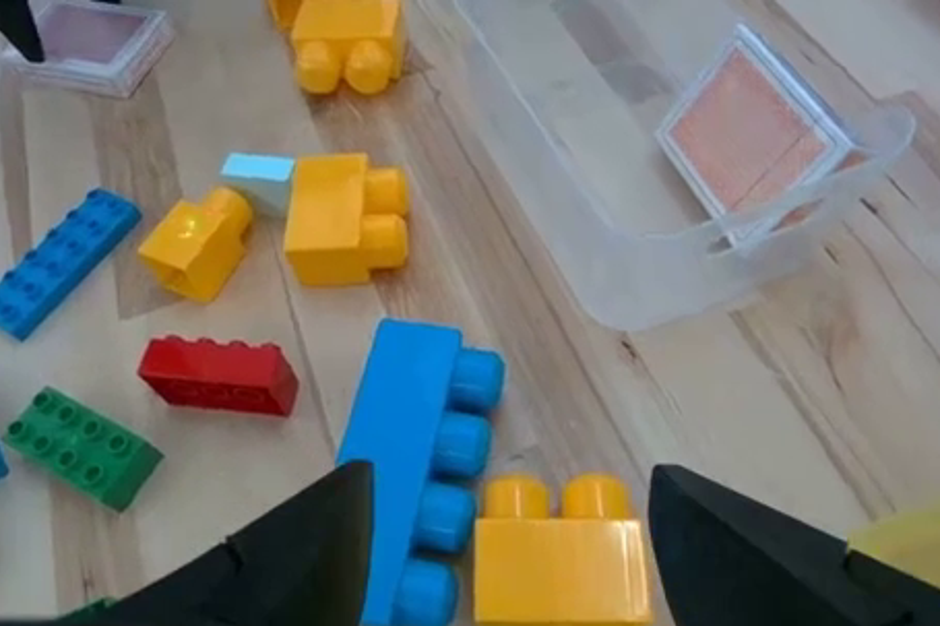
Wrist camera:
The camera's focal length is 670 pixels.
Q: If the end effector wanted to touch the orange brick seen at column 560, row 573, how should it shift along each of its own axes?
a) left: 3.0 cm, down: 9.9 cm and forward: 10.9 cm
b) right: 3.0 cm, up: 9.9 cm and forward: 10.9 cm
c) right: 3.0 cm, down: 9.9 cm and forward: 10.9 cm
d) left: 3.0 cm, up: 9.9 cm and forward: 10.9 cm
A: c)
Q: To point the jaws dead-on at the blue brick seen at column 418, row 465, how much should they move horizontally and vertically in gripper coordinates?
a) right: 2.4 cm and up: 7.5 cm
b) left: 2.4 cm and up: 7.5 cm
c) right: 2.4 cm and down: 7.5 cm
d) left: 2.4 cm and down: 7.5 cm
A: d)
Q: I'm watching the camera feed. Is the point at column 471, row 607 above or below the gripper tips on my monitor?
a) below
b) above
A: a)
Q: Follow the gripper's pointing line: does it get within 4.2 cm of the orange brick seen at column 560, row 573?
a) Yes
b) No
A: b)
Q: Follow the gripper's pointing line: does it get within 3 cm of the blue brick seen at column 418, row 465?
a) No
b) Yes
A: a)
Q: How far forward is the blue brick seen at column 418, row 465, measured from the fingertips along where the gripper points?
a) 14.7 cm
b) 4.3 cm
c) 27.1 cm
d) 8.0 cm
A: a)
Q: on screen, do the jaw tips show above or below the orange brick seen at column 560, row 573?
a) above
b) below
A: a)
